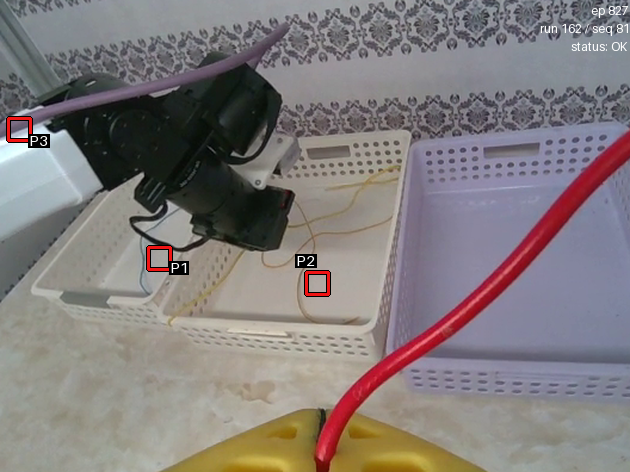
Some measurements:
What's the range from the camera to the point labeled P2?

0.604 metres.

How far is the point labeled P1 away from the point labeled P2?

0.275 metres.

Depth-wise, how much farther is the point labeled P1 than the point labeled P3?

0.417 metres.

